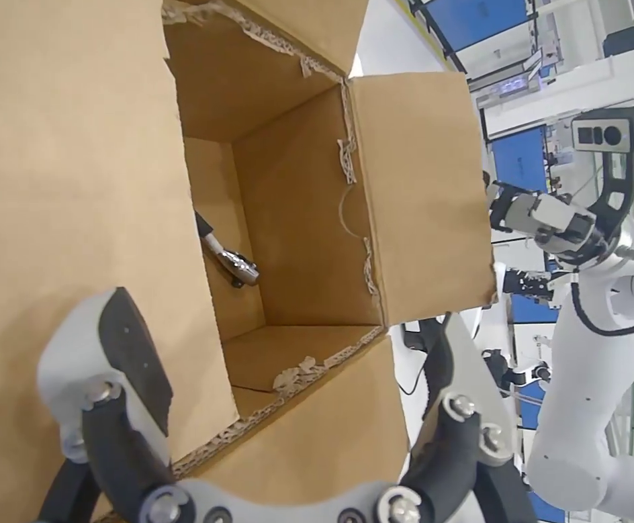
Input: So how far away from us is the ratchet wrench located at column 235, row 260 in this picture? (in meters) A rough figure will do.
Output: 0.33 m
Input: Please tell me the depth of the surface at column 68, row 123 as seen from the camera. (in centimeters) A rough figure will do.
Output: 11 cm
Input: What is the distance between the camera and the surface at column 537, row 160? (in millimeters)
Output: 6195 mm
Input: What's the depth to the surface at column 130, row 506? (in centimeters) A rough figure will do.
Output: 6 cm
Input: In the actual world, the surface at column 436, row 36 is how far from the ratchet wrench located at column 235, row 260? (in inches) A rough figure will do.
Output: 192 in
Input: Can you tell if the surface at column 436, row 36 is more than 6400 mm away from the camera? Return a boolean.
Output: False
